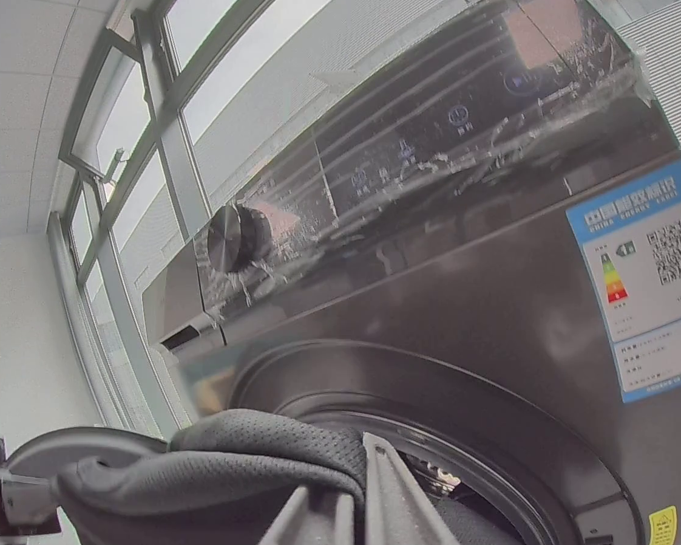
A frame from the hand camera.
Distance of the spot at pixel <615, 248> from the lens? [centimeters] Roughly 11.7 cm from the viewpoint.
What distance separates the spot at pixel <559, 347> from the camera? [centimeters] The depth is 14.2 cm.
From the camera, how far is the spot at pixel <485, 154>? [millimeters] I'd say 135 mm.
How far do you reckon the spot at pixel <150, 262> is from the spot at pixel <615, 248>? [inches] I'd say 92.4 in.
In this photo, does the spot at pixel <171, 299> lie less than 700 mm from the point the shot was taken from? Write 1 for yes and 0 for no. 1
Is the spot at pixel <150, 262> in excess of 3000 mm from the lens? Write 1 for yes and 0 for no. 0
